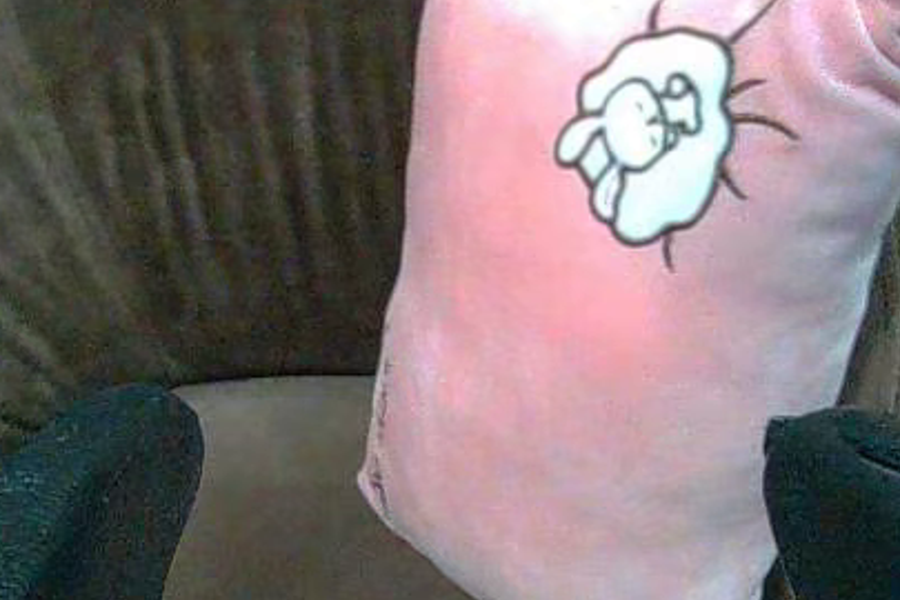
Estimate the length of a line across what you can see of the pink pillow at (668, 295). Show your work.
Real size: about 24.1 cm
Edge pixels: (408, 200), (848, 361)
Size in the image = sqrt((848 - 408)^2 + (361 - 200)^2) = 469 px
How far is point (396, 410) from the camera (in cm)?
53.9
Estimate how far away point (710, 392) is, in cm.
40.3
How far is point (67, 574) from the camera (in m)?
0.07
